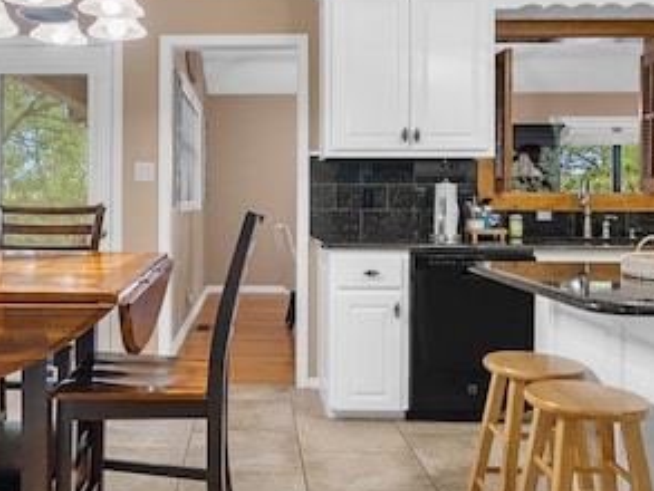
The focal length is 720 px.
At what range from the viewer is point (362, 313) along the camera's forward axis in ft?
11.7

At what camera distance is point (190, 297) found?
6140mm

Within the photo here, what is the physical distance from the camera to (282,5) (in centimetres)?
394

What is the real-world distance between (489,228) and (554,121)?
0.76 m

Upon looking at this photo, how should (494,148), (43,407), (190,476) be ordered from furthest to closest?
(494,148)
(190,476)
(43,407)

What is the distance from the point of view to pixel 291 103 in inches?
325

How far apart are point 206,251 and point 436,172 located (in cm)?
439

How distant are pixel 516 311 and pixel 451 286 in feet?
1.06

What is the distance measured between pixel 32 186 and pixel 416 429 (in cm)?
234

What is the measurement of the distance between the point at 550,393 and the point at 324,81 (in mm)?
2257

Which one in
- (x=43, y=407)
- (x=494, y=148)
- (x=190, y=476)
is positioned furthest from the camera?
(x=494, y=148)

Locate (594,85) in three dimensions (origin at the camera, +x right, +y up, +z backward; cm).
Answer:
(151, 92, -429)

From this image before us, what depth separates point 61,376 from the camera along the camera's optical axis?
2.35 m

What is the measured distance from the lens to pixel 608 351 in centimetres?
224

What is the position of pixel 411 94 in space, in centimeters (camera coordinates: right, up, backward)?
(42, 79, -377)

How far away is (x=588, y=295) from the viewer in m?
1.76

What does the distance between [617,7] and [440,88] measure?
1174 millimetres

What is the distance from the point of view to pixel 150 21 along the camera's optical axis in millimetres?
3817

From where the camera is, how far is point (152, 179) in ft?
12.6

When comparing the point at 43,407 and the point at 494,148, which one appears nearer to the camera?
the point at 43,407

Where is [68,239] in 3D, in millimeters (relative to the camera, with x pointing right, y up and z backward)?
(-1504, 34, -4040)

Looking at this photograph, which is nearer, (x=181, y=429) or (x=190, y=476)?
(x=190, y=476)

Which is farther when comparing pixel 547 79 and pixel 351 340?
pixel 547 79
